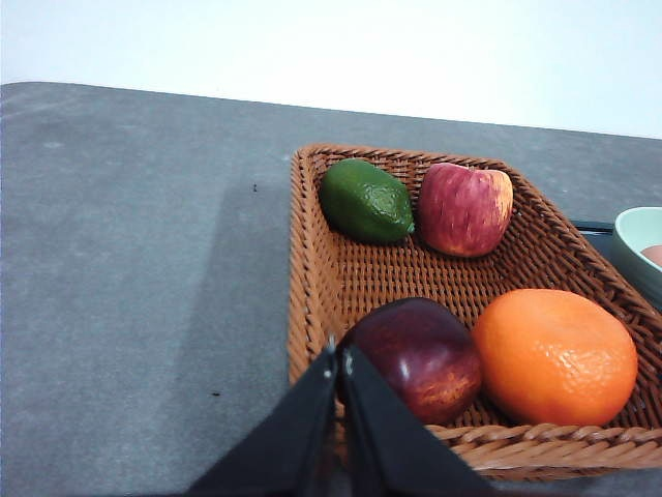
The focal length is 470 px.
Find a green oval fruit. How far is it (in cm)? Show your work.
Pixel: (366, 204)
Edge pixels: (323, 180), (413, 228)
Size in pixels = sqrt((413 - 323)^2 + (228 - 180)^2) = 102 px
Real size ≈ 7.9 cm
Distance = focal length * real size / size in pixels = 470 * 7.9 / 102 = 36.4 cm
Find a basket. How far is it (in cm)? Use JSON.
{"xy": [341, 276], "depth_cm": 33.5}
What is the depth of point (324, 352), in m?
0.121
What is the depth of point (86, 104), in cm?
59.8
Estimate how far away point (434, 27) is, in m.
0.664
